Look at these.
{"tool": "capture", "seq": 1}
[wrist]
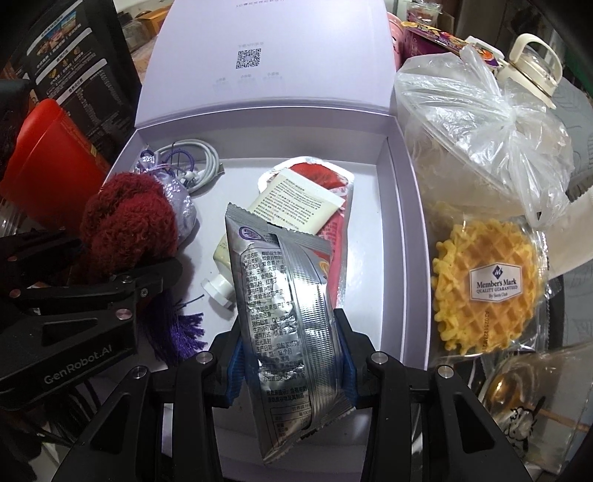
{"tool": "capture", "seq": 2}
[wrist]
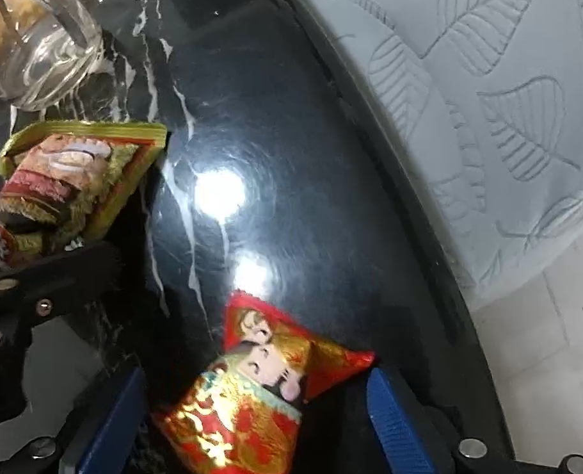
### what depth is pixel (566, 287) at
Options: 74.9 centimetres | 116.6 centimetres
74.9 centimetres

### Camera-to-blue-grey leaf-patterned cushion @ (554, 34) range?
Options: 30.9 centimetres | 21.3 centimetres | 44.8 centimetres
21.3 centimetres

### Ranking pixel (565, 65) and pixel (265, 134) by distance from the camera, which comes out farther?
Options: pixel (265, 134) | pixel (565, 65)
pixel (565, 65)

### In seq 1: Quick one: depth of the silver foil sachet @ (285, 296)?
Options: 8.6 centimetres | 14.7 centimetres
8.6 centimetres

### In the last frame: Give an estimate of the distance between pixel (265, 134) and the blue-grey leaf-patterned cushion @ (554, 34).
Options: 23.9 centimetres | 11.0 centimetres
23.9 centimetres

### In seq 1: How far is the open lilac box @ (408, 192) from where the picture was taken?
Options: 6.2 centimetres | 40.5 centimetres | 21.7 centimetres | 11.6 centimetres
11.6 centimetres

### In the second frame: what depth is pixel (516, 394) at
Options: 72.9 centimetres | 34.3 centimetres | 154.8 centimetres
72.9 centimetres

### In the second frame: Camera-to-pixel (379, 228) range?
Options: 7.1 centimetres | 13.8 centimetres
13.8 centimetres

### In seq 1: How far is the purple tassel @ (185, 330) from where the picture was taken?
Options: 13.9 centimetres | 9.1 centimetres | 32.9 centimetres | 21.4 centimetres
13.9 centimetres

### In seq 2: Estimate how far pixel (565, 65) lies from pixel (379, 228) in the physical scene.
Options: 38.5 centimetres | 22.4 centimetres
22.4 centimetres

